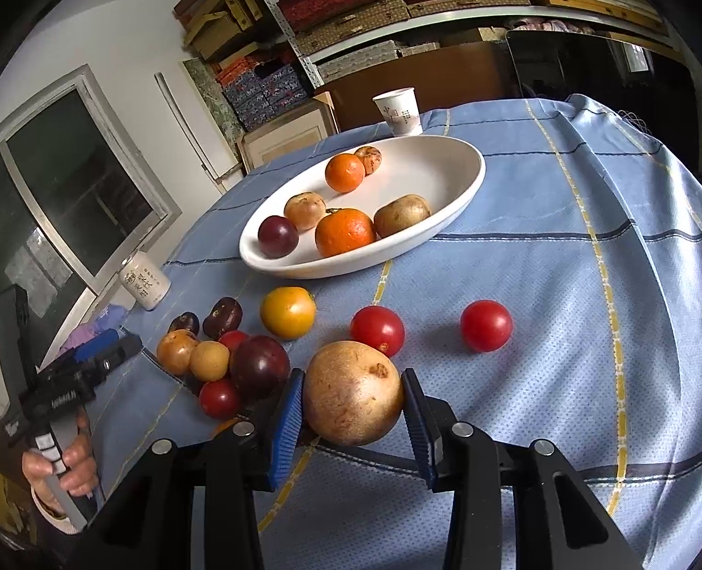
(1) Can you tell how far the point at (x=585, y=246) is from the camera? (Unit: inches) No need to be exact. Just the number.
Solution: 6
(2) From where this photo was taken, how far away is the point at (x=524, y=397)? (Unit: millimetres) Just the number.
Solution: 108
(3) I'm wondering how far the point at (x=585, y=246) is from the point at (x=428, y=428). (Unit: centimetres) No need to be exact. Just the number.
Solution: 17
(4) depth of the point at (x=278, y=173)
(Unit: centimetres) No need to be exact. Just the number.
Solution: 59
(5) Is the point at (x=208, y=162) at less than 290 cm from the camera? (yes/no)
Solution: Yes
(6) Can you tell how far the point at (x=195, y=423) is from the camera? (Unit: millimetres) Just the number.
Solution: 177
